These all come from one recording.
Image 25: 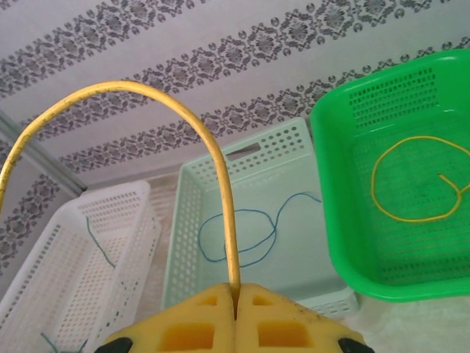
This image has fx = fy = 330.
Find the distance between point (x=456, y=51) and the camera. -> 49.1cm
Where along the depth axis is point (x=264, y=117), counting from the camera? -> 68.0cm
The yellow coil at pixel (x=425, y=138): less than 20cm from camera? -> No
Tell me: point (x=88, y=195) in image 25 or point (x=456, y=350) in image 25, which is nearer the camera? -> Point (x=456, y=350) in image 25
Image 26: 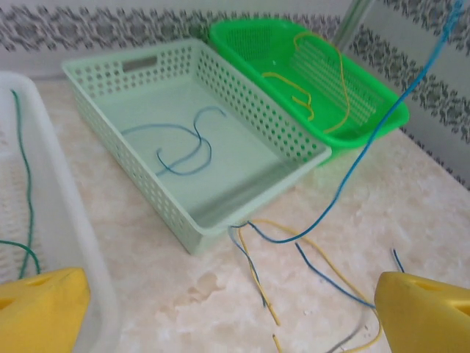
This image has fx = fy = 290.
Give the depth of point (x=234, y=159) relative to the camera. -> 47.9cm
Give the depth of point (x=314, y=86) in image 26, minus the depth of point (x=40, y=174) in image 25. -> -23.6cm
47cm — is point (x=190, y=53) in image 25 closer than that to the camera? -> No
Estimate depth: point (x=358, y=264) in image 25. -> 38.4cm
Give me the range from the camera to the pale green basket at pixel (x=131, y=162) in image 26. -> 36.3cm
